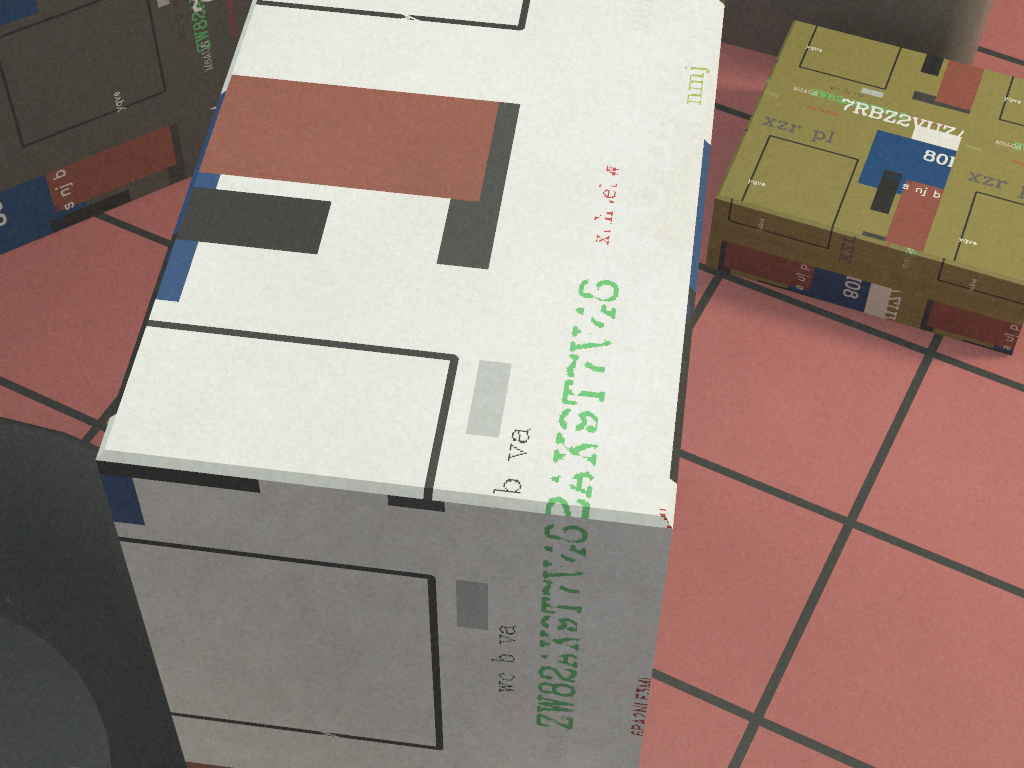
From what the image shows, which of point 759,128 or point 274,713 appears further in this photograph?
point 759,128

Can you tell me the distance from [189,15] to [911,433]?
0.20 m

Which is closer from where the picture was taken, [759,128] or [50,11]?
[50,11]

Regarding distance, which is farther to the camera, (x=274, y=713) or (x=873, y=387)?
(x=873, y=387)

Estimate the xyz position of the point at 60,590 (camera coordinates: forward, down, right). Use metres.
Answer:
(0.401, 0.046, -0.100)

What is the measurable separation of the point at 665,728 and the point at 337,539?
0.741ft

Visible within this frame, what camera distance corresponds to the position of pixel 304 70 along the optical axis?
0.675ft

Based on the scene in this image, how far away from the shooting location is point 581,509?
170 millimetres

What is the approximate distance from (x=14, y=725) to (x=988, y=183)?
0.872 feet

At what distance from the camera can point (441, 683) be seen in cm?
19.9

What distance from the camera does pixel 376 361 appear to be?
0.18 metres

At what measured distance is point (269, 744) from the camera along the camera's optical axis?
21.7 centimetres

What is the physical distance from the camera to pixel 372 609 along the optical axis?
0.19 meters

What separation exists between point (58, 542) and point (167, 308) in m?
0.23

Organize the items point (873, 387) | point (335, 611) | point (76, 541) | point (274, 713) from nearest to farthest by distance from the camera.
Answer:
point (335, 611), point (274, 713), point (76, 541), point (873, 387)

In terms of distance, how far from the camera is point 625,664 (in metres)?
0.19

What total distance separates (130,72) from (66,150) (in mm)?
26

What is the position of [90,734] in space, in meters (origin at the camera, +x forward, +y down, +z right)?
(0.384, 0.074, -0.089)

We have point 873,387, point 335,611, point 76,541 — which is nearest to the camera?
point 335,611

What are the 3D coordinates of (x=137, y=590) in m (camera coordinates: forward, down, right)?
(0.192, 0.022, -0.040)

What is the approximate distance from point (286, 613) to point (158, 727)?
20.1 centimetres

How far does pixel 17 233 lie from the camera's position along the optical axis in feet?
1.54

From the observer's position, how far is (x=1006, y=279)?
43.5 cm
